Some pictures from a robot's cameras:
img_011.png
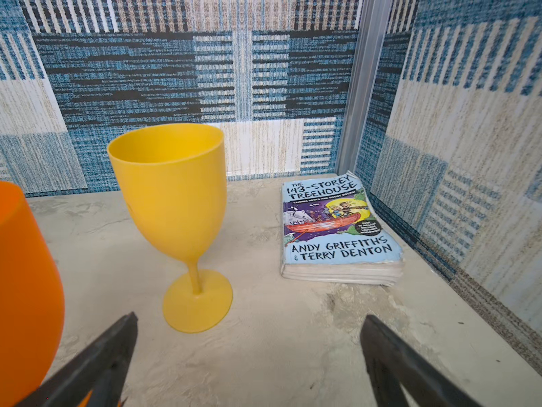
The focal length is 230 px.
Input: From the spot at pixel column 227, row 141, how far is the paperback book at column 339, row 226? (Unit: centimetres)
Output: 28.4 centimetres
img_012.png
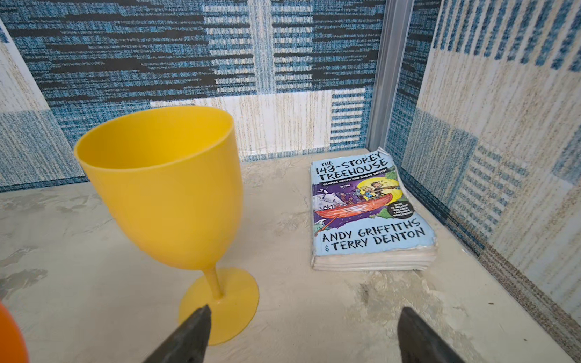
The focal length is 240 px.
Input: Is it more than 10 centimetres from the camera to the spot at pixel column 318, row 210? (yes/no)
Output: Yes
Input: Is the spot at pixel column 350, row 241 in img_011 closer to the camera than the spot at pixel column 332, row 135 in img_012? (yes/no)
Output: Yes
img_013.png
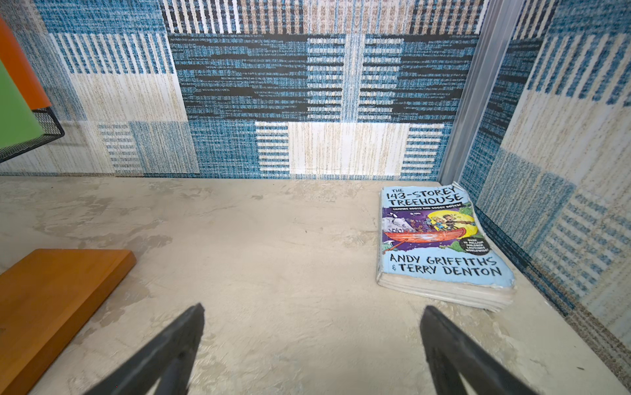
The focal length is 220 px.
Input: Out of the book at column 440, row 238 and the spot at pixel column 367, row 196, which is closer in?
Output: The book at column 440, row 238
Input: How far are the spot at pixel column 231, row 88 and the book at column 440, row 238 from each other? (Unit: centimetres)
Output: 43.5 centimetres
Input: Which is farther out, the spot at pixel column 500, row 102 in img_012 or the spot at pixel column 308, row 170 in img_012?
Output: The spot at pixel column 308, row 170 in img_012
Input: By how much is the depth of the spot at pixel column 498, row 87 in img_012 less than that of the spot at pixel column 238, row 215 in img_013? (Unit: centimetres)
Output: 10.9 centimetres
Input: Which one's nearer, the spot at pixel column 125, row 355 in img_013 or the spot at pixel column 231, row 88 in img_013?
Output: The spot at pixel column 125, row 355 in img_013
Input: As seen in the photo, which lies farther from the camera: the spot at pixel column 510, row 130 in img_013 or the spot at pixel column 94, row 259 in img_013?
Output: The spot at pixel column 510, row 130 in img_013
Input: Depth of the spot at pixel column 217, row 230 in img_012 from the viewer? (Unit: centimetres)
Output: 14.7 centimetres
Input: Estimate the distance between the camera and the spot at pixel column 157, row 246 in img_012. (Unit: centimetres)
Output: 13.8 centimetres
